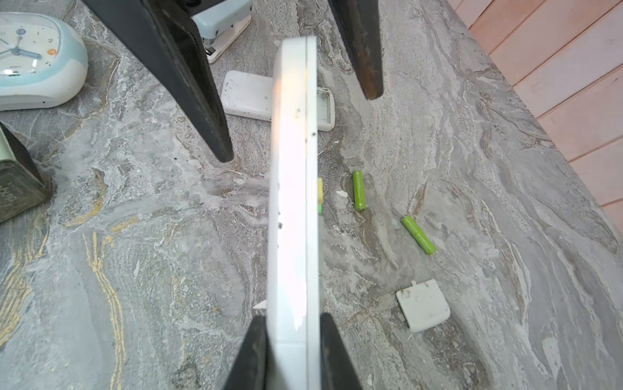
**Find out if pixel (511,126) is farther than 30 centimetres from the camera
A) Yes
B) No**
A)

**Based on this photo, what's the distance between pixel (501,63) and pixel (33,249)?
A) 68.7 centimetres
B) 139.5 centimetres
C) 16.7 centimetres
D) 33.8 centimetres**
A)

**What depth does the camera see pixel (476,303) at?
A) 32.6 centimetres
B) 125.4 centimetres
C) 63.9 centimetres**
A)

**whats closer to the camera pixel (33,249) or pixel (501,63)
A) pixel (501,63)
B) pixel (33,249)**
B)

